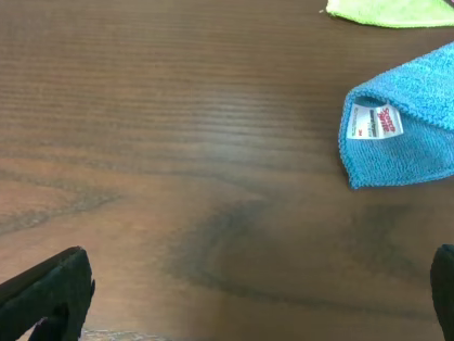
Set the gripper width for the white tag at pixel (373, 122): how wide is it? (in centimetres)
1.8
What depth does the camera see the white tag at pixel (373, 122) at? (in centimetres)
20.2
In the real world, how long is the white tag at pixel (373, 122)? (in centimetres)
2.9
